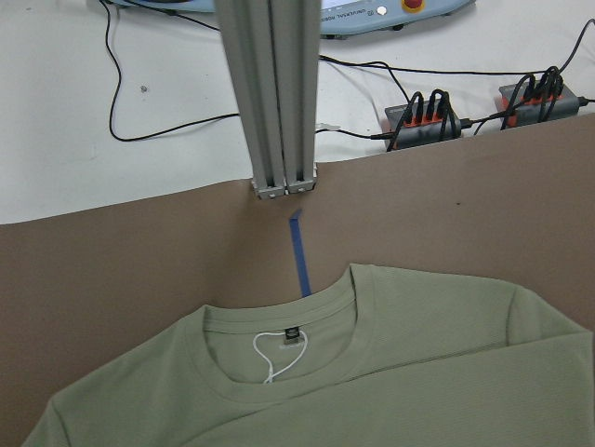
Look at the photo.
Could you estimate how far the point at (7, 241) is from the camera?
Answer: 477 millimeters
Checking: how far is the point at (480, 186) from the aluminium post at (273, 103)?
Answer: 276 millimeters
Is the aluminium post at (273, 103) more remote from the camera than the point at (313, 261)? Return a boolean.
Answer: false
